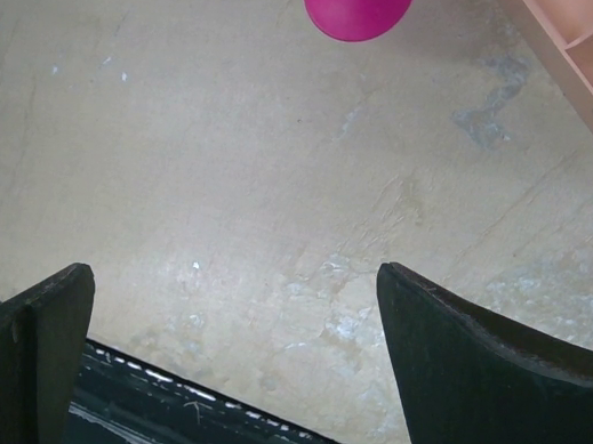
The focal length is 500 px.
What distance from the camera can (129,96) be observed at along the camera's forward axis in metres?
0.393

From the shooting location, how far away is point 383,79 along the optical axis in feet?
1.130

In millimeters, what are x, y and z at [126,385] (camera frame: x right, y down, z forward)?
(-148, 142, 417)

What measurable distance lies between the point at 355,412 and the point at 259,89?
249 mm

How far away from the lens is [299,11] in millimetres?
354

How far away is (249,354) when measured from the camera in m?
0.389

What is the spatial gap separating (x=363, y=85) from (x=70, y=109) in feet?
0.813

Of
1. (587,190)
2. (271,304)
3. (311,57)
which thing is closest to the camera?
(587,190)

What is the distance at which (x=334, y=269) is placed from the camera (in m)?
0.366

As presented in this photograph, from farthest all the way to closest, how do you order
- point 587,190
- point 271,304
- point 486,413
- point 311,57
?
point 271,304 > point 311,57 > point 587,190 > point 486,413

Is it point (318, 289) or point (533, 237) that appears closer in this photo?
point (533, 237)

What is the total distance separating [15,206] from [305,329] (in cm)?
28.9

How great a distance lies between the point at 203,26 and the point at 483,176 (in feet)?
0.748

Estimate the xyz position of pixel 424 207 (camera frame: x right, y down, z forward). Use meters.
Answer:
(0.085, -0.010, 0.346)

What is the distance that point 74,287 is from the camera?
0.126 meters

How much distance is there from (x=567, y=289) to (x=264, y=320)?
204 millimetres

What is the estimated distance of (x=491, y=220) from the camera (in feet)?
1.105

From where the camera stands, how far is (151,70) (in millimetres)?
386

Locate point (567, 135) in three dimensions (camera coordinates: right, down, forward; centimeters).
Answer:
(16.4, -5.3, 32.2)

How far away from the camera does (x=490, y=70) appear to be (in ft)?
1.078

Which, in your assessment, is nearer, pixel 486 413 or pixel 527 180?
pixel 486 413

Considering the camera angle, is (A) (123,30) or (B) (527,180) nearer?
(B) (527,180)

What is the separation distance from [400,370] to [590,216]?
0.812 ft
